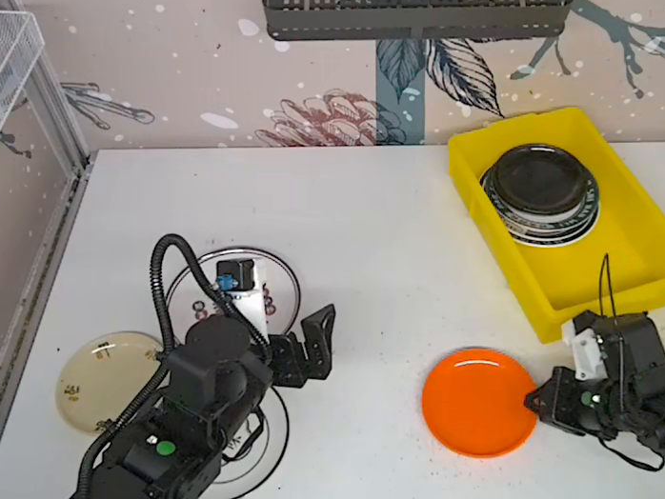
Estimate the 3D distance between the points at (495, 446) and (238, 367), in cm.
41.4
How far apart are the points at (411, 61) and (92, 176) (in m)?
0.60
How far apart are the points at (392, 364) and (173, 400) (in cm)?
42.3
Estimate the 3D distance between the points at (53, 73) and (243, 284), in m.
0.69
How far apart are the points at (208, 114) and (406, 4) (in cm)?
41.1
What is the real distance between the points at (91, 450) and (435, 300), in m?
0.57
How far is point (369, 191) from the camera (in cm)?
127.4
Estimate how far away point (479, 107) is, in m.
1.24
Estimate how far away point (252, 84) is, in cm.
119.3
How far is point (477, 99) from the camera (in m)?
1.23
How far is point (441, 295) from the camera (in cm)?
105.2
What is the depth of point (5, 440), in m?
0.91
